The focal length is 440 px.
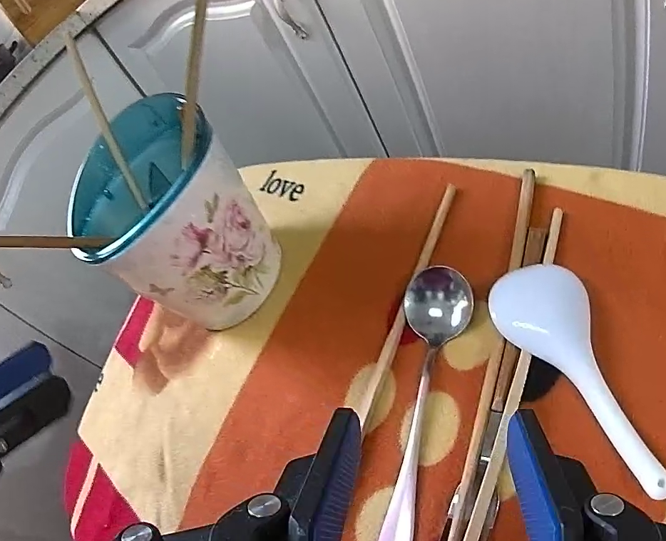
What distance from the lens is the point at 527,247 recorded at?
9.42 inches

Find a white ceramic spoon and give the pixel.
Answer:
[565,346]

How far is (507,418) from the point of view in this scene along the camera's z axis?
186 millimetres

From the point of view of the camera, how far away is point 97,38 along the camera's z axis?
64.9 centimetres

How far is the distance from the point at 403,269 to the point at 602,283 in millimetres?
122

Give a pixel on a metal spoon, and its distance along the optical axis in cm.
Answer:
[433, 346], 23.3 cm

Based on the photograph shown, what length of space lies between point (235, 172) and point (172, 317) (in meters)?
0.15

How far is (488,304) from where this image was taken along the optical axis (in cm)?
23.5

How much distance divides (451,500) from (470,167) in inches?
8.77

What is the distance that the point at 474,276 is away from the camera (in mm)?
249

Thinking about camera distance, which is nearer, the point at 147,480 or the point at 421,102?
the point at 147,480

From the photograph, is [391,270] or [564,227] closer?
[564,227]

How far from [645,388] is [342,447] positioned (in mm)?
165

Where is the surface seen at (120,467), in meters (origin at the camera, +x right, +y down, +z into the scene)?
(-0.176, 0.146, 0.295)

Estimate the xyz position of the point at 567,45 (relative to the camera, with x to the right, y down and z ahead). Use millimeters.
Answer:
(244, -261, 392)

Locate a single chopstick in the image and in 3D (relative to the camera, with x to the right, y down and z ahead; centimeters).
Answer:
(383, 368), at (2.8, 5.5, 24.2)

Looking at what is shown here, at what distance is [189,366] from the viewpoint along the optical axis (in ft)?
1.03

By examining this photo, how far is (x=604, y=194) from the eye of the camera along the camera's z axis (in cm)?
23.8

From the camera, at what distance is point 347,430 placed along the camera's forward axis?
0.11 meters

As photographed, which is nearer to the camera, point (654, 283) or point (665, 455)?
point (665, 455)
